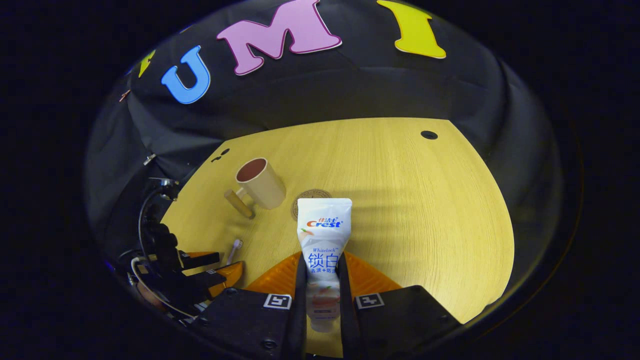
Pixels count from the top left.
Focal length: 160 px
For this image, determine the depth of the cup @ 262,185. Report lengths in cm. 30.8 centimetres
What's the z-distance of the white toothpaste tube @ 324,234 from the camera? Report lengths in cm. 12.6 centimetres
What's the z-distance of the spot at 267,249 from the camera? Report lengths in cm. 27.9 centimetres
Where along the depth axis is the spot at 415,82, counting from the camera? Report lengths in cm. 34.1 centimetres
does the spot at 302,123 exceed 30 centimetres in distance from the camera Yes
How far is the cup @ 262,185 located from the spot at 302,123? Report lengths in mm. 420 millimetres
